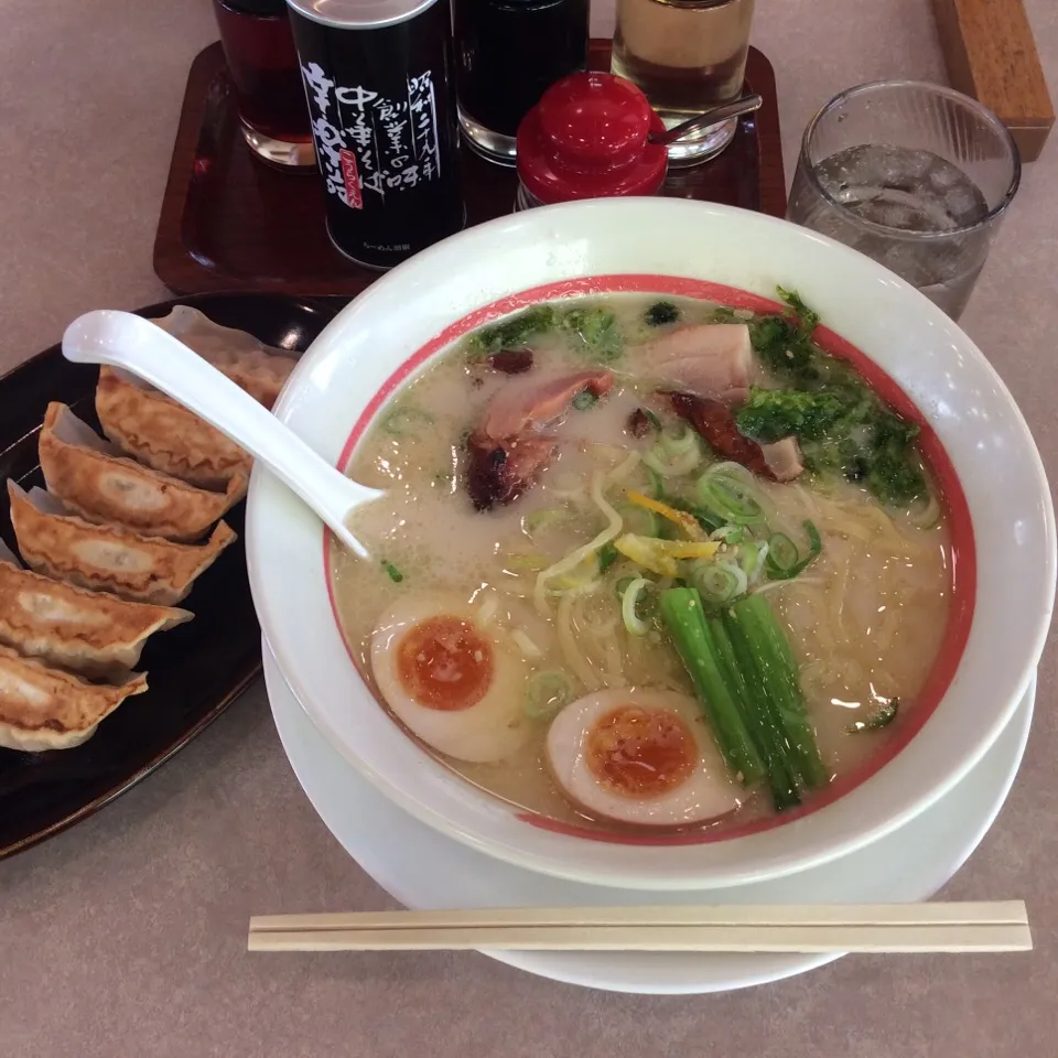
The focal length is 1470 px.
Input: distance from camera to the pan-fried dumpling at (107, 551)?
Output: About 46.9 cm
Input: distance from camera to the red lacquer tray at (287, 207)?
Output: About 55.5 cm
Input: distance from camera to the drinking glass of water?
Output: About 52.5 cm
Input: distance from camera to pixel (530, 279)?
Output: About 45.8 cm
Input: distance from camera to the white plate under bowl at (659, 973)?
Output: About 38.1 cm
Input: distance from camera to the pair of disposable chopsticks?
Output: About 36.9 cm
